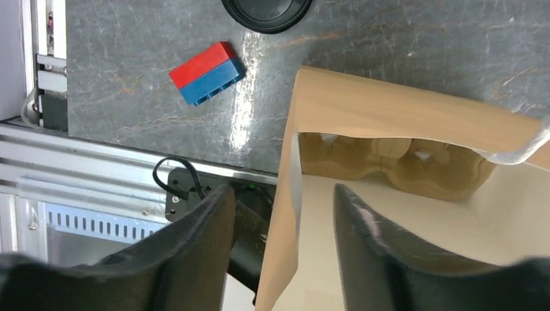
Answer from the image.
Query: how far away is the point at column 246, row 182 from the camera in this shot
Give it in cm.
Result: Around 41.4 cm.
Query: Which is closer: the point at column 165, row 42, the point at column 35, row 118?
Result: The point at column 165, row 42.
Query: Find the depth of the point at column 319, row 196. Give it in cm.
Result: Around 33.2 cm.
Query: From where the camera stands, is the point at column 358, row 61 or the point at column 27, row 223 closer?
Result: The point at column 358, row 61.
